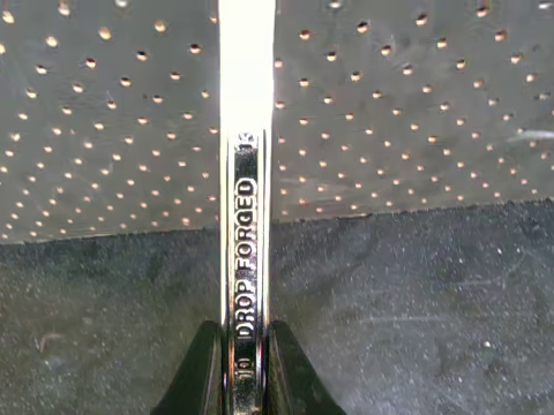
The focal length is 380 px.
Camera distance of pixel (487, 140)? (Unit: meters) 0.243 meters.
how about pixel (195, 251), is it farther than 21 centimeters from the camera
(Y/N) Y.
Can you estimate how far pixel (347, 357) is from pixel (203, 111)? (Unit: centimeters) 18.2 centimeters.
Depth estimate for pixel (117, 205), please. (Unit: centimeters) 26.8 centimeters.
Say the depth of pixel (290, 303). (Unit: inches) 10.6 inches.
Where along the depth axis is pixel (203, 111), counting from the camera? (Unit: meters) 0.203 meters.
